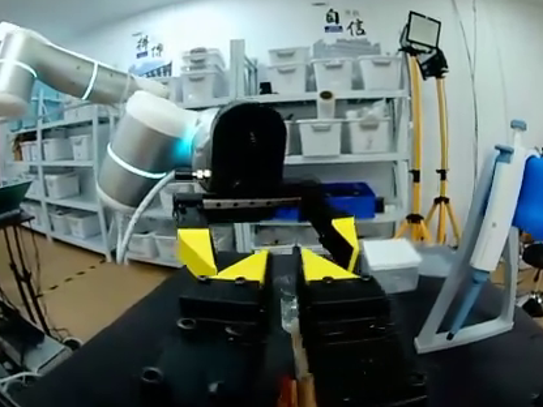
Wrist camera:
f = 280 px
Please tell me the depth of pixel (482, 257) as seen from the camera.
About 0.20 metres.
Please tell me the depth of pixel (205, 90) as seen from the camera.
About 1.90 metres.
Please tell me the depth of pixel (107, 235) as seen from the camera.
About 2.33 metres.
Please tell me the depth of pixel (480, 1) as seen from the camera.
About 1.60 metres.
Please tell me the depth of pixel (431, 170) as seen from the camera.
About 2.06 metres.
